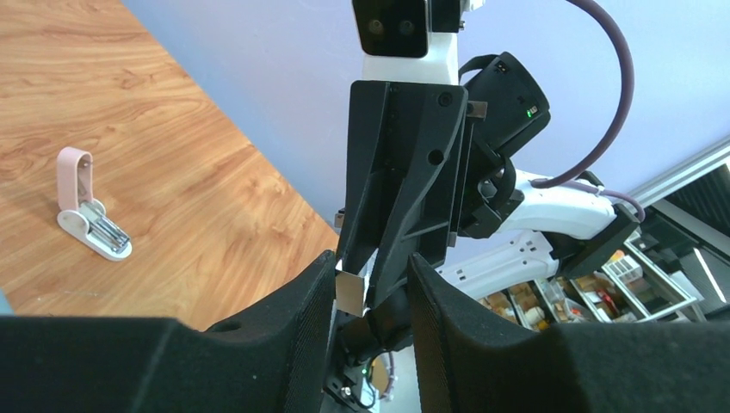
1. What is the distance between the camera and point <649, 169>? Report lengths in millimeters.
The camera is 757 millimeters from point <649, 169>.
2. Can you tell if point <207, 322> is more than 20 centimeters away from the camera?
Yes
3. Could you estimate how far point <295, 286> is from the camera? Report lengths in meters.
Maybe 0.103 meters.
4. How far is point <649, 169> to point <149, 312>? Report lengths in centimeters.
About 90.2 centimeters apart.
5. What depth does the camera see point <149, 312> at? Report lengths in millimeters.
I'd say 354 millimeters.
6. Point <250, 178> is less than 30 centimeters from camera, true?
No
